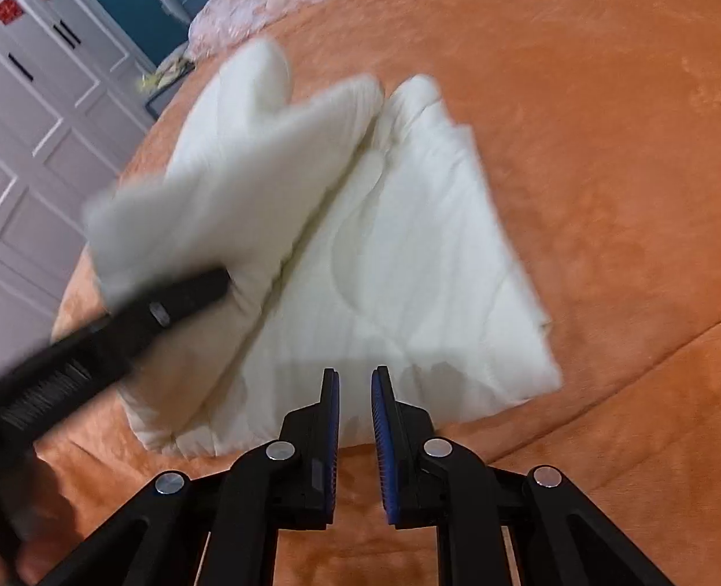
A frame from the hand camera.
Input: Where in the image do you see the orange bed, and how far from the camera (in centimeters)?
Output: <636, 147>, 21.2 centimetres
